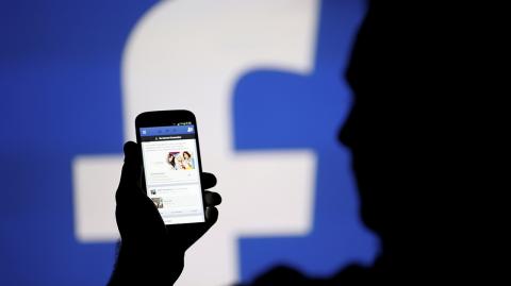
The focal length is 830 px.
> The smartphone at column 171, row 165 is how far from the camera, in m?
0.928 meters
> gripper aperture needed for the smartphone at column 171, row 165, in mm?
64 millimeters
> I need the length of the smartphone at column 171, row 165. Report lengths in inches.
5.0 inches
